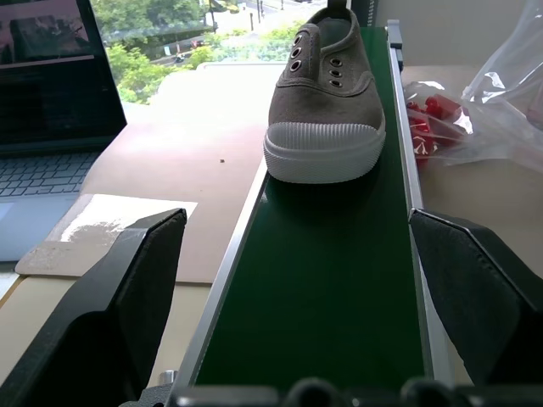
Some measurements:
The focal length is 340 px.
Taking 2 inches as the threshold, is the green conveyor belt located at (327,280) beyond it from the camera? Return a boolean.
Answer:
true
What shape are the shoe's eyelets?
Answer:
The eyelets are round.
At what distance from the camera does the point at (186,363) appear? No need to be exact.
Answer:
about 4 inches
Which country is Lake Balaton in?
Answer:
Hungary
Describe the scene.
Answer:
A grey shoe with a white sole sits on a green conveyor belt, with two black gripper fingers in the foreground. An open laptop is on the left, and a clear plastic bag with red items is on the right. Trees are visible through a window behind.
How far off is the point at (299,322) from whoever took this picture? No need to be exact.
Answer:
about 5 inches
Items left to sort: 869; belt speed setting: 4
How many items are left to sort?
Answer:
There are 869 items left to sort.
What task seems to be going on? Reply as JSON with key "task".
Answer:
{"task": "picking up a shoe from a conveyor belt"}
The point at (92,292): more than 1.1 inches from the lens or not? Return a boolean.
Answer:
true
